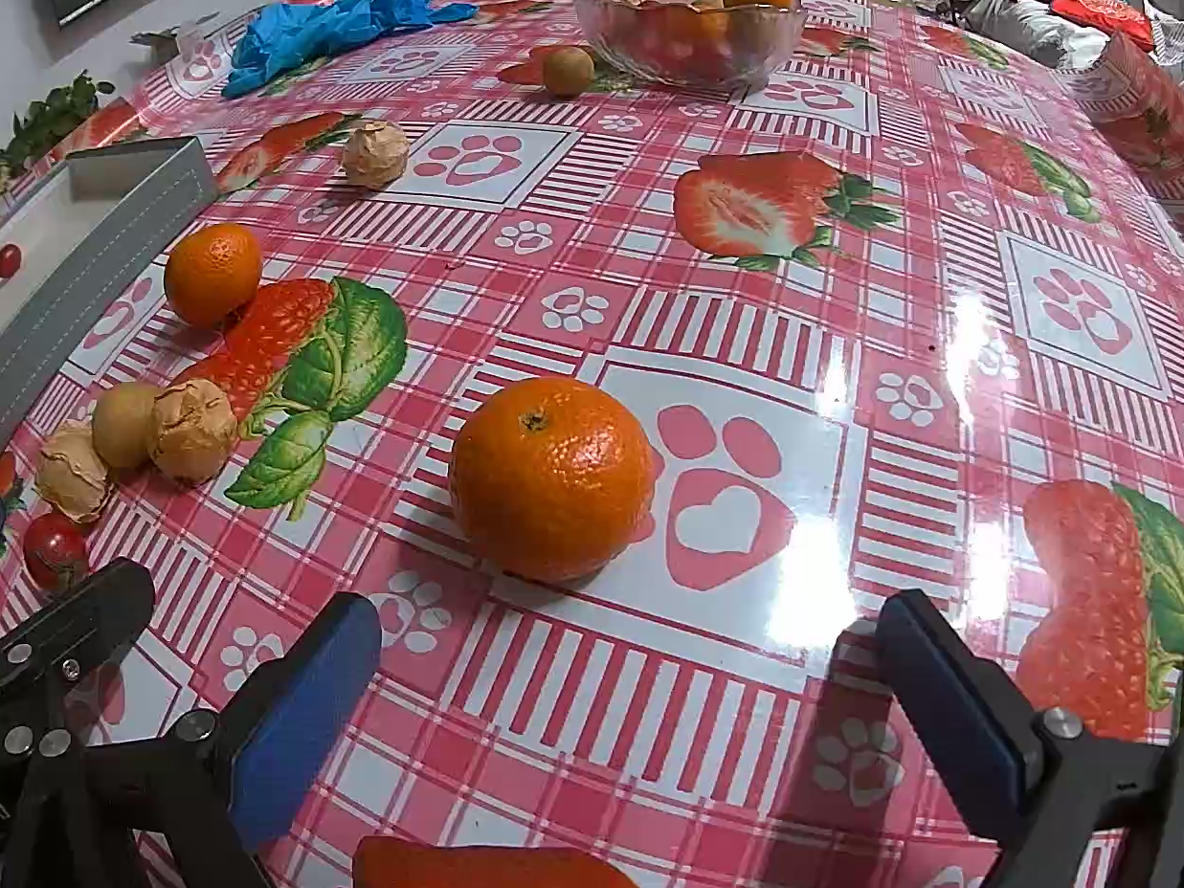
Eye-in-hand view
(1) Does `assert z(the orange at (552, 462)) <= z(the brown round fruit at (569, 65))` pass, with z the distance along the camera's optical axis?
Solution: Yes
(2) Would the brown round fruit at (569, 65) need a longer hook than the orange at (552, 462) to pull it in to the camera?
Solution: Yes
